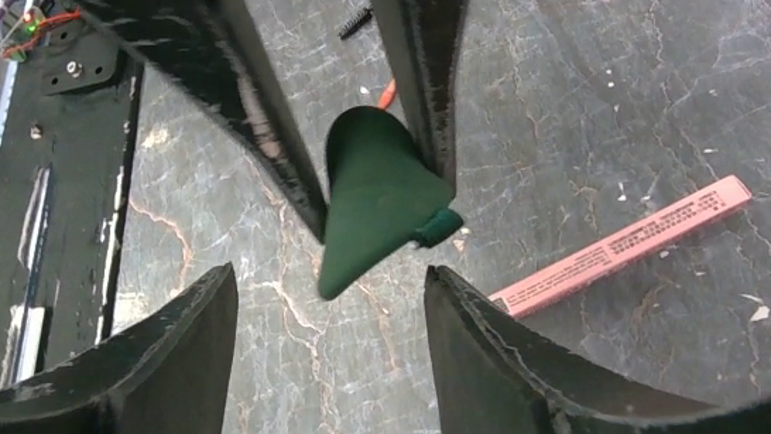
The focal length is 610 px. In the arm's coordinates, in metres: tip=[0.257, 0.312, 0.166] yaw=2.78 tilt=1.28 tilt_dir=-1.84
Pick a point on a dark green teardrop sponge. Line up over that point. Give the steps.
Dark green teardrop sponge: at (376, 200)
Going straight down, the gripper lands at: (441, 361)
Error right in the picture ≈ 0.018 m, ignoring height (the point only appears left of the landing spot because of the viewpoint)
Error up in the picture ≈ 0.010 m
Picture right, in the arm's axes = (cos(yaw), sin(yaw)) = (cos(2.78), sin(2.78)) = (-0.935, 0.354)
Picture up, in the arm's axes = (-sin(yaw), cos(yaw)) = (-0.354, -0.935)
Move = error right × picture right + error up × picture up = 0.018 × (-0.935, 0.354) + 0.010 × (-0.354, -0.935) = (-0.020, -0.003) m
New position = tip + move = (0.257, 0.312) + (-0.020, -0.003) = (0.237, 0.309) m
Length of the move = √((-0.020)² + (-0.003)²) = 0.02022 m
Lined up before the move (within 0.02 m)? 0.02022 ≥ 0.02, so no
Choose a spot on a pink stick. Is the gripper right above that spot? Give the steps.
Pink stick: at (623, 246)
Going straight down, the gripper lands at: (441, 361)
Error right in the picture ≈ 0.084 m
Error up in the picture ≈ 0.040 m
Picture right, in the arm's axes = (cos(yaw), sin(yaw)) = (cos(2.78), sin(2.78)) = (-0.935, 0.354)
Picture up, in the arm's axes = (-sin(yaw), cos(yaw)) = (-0.354, -0.935)
Move = error right × picture right + error up × picture up = 0.084 × (-0.935, 0.354) + 0.040 × (-0.354, -0.935) = (-0.093, -0.008) m
New position = tip + move = (0.257, 0.312) + (-0.093, -0.008) = (0.164, 0.304) m
Length of the move = √((-0.093)² + (-0.008)²) = 0.093 m
Lined up (within 0.02 m)? 0.093 ≥ 0.02, so no
